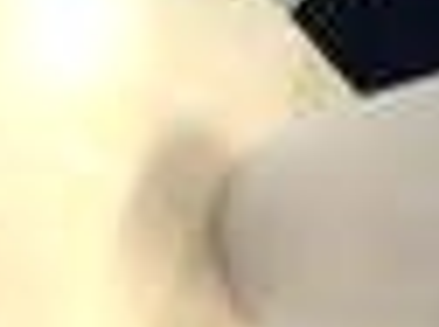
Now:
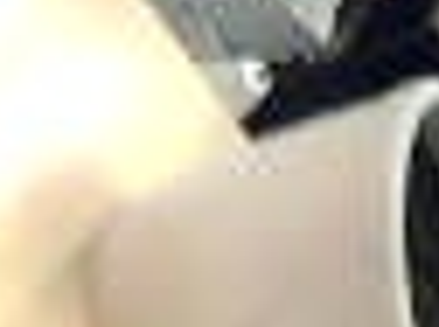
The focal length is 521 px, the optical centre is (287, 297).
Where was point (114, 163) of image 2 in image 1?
[217, 112]
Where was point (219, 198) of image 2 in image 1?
[359, 150]
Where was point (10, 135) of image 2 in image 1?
[116, 104]
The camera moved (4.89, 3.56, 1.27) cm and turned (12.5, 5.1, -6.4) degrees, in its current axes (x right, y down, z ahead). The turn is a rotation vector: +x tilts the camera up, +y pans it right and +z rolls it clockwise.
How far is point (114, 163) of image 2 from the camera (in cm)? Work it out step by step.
In image 1: (217, 112)
Lens distortion: too large to triangulate
Depth ≈ 33.4 cm
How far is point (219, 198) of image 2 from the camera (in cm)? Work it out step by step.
In image 1: (359, 150)
Lens distortion: small
Without the rotation = (359, 150) rotated by (-12.5, -5.1, 6.4) degrees = (319, 274)
Disparity in x = 319 − 219 = 100 px
Pixels from centre = 319 − 287 = 32 px
Depth = (focal length × move right − pixels from centre × move ahead) ÷ disparity = (521 × 4.89 − 32 × 1.27) ÷ 100 = (2547.69 − 40.64) ÷ 100 = 2507.05 ÷ 100 = 25.1 cm
